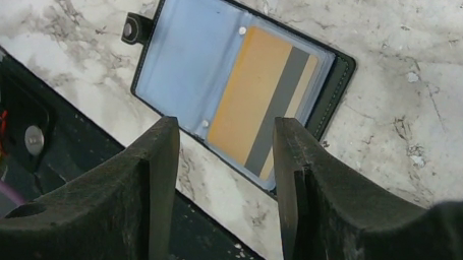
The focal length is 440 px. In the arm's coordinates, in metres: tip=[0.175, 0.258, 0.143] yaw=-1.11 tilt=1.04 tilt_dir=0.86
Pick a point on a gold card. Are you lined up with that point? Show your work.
Gold card: pixel (275, 68)
Where the gripper would land if lowered straight down: (356, 110)
Gap right in the image ≈ -0.047 m
Gap up in the image ≈ 0.025 m
Image right, in the arm's axes = (cos(yaw), sin(yaw)) = (cos(-1.11), sin(-1.11)) = (0.445, -0.896)
Image up, in the arm's axes = (-sin(yaw), cos(yaw)) = (0.896, 0.445)
Move = gap right × image right + gap up × image up = -0.047 × (0.445, -0.896) + 0.025 × (0.896, 0.445) = (0.001, 0.053) m
Target = tip + move = (0.175, 0.258) + (0.001, 0.053) = (0.176, 0.311) m
Length of the move = √(0.001² + 0.053²) = 0.053 m
Lined up (within 0.02 m)? 0.053 ≥ 0.02, so no
